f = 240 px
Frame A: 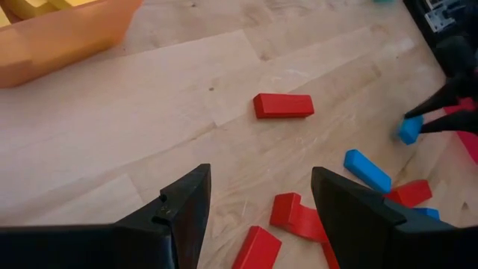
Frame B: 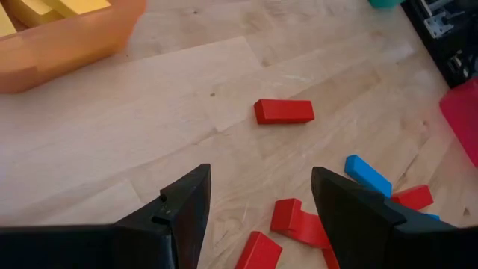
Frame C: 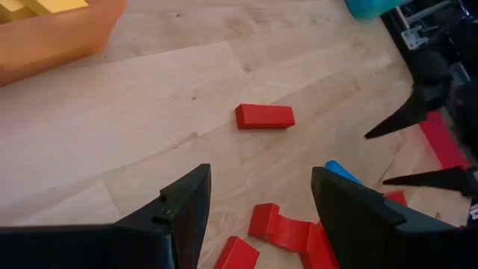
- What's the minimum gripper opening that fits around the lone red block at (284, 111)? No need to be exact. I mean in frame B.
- About 0.03 metres across.
